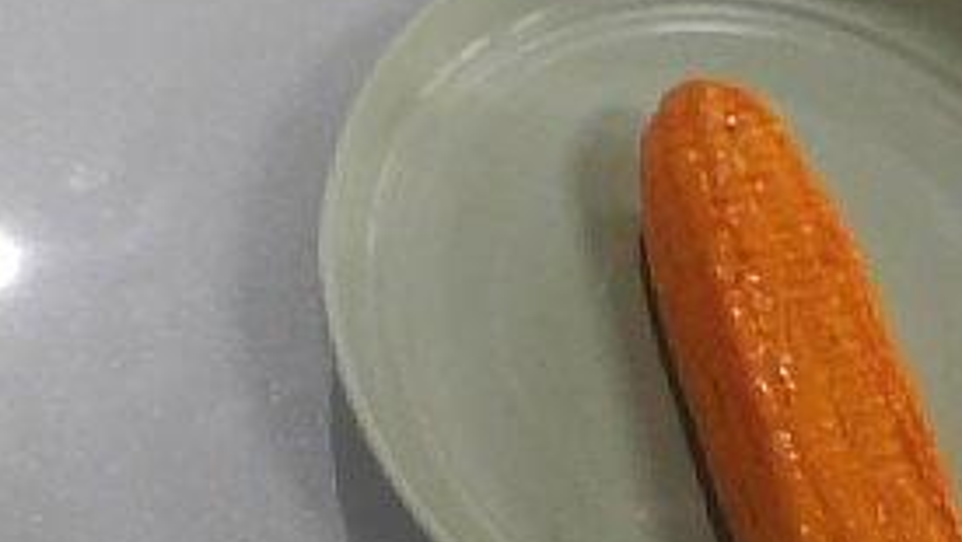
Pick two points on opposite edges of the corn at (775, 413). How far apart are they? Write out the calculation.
True size ≈ 4.2 cm
Opposite edges: (697, 442), (904, 368)
Size in pixels = sqrt((904 - 697)^2 + (442 - 368)^2) = 220 px
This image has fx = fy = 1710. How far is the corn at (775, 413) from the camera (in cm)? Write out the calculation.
Depth = focal length * true size / size in pixels = 1710 * 4.2 / 220 = 32.6 cm
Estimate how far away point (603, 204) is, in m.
0.38
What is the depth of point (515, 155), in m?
0.38
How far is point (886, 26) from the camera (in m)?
0.41
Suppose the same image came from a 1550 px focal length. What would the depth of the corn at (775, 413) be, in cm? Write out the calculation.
Depth = focal length * true size / size in pixels = 1550 * 4.2 / 220 = 29.6 cm
